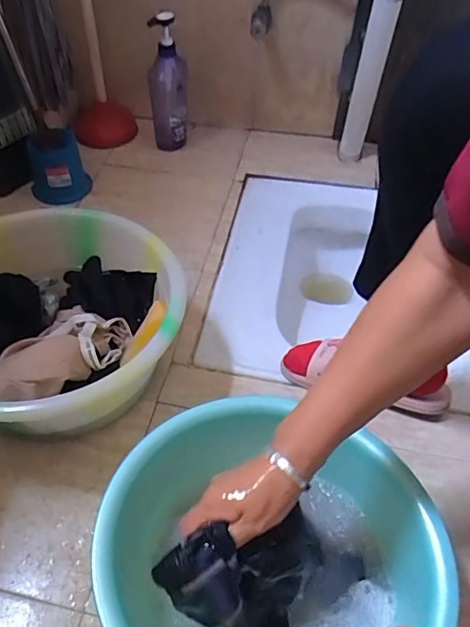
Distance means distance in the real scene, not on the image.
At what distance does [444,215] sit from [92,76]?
995 millimetres

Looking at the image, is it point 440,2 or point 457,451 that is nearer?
point 457,451

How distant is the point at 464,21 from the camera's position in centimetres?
104.9

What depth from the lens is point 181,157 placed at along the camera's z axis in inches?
46.02

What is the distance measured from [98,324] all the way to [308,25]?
77.0 centimetres

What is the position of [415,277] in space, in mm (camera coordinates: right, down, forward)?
(136, -22, 394)

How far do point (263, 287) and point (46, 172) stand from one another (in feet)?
1.595

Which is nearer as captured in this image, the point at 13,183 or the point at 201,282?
the point at 201,282

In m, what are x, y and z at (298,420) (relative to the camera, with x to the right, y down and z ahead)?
(0.056, 0.099, 0.431)

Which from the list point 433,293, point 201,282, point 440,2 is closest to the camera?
point 433,293

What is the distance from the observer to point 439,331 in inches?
15.35

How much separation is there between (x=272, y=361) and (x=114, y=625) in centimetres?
47.1

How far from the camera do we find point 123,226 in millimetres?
743

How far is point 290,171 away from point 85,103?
479 mm

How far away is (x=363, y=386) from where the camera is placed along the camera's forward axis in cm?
40.1

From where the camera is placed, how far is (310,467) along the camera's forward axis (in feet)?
1.334

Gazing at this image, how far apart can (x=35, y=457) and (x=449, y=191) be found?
1.869 ft

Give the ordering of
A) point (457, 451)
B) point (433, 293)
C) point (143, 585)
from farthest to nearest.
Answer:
point (457, 451) → point (143, 585) → point (433, 293)

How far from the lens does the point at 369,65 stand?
1.076 m

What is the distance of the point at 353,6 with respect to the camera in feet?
3.471

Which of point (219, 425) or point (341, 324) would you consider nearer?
point (219, 425)

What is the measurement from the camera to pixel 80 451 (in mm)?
640

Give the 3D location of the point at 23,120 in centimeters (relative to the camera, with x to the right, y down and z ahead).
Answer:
(-42.9, -37.4, 101.6)
